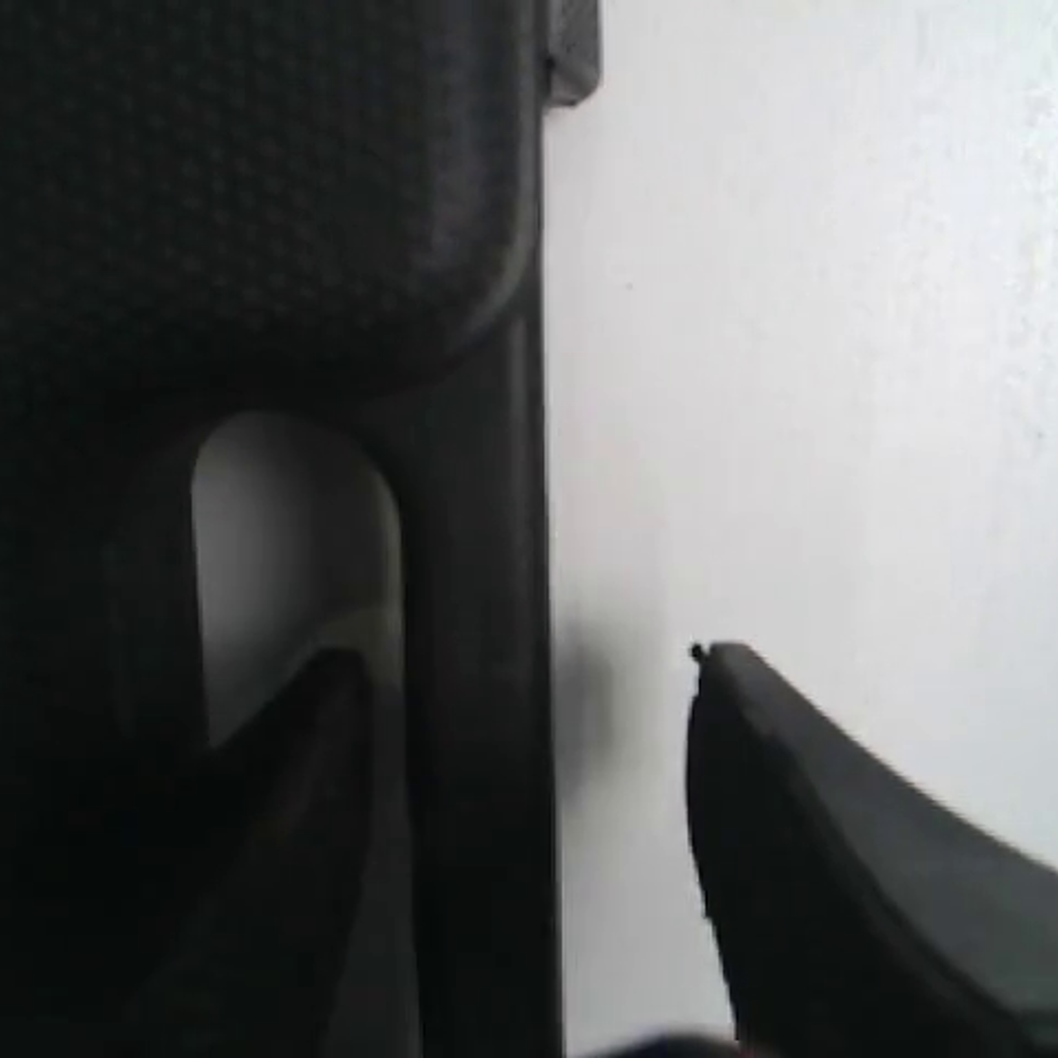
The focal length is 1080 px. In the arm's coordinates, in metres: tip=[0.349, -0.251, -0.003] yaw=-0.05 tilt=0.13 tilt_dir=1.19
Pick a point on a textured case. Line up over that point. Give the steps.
Textured case: pixel (150, 221)
Spot straight below the gripper: (537, 769)
Offset right in the picture ≈ -0.030 m
Offset up in the picture ≈ 0.059 m
Picture right, in the arm's axes = (cos(yaw), sin(yaw)) = (cos(-0.05), sin(-0.05)) = (0.999, -0.050)
Picture up, in the arm's axes = (-sin(yaw), cos(yaw)) = (0.050, 0.999)
Move = offset right · picture right + offset up · picture up = -0.030 · (0.999, -0.050) + 0.059 · (0.050, 0.999) = (-0.027, 0.060) m
Goal = tip + move = (0.349, -0.251) + (-0.027, 0.060) = (0.322, -0.191) m
Distance to move = √((-0.027)² + 0.060²) = 0.066 m
Already lined up (within 0.02 m)? 0.066 ≥ 0.02, so no
